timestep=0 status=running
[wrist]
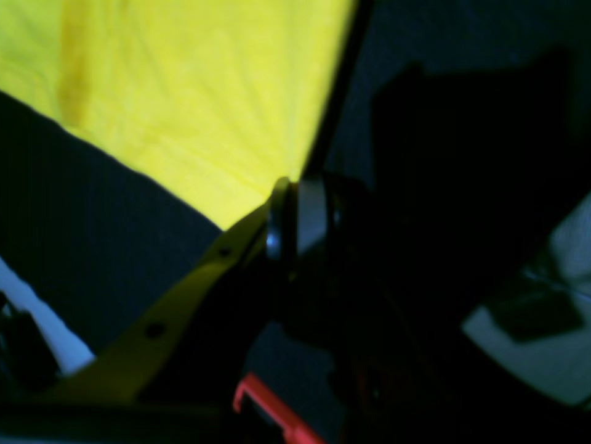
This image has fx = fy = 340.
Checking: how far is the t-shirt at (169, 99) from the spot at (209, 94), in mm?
27mm
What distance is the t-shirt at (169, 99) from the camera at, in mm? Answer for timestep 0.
161mm
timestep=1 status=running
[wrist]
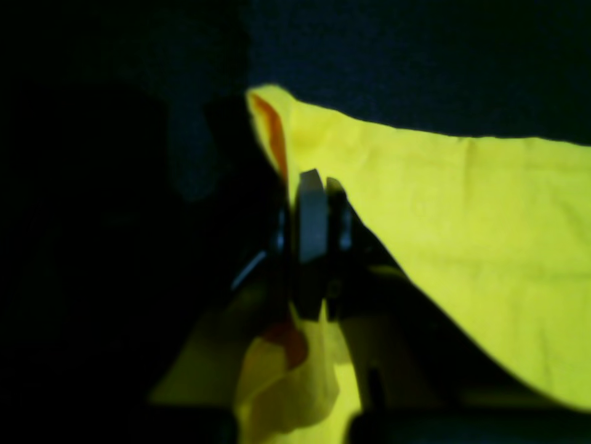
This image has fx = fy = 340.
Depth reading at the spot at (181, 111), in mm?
141mm
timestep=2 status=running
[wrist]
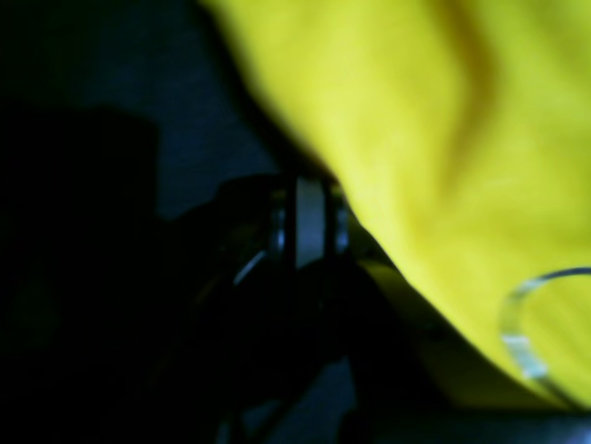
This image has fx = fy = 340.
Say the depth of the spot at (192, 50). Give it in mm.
114mm
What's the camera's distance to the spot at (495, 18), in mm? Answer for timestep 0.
89mm
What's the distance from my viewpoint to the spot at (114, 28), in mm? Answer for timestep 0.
169mm
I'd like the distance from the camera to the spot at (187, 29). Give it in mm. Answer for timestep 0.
147mm
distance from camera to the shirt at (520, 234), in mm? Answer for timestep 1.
151mm
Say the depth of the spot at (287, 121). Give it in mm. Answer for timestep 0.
128mm
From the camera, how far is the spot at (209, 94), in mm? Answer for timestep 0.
147mm
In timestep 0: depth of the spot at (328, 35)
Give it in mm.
114mm
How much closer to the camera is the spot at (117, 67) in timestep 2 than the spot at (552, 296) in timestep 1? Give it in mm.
40mm
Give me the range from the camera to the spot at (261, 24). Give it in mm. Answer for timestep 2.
110mm
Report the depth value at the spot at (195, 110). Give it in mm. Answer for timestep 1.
141mm
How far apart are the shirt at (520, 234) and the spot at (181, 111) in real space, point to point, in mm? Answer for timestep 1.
160mm
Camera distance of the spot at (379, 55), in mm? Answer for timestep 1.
149mm
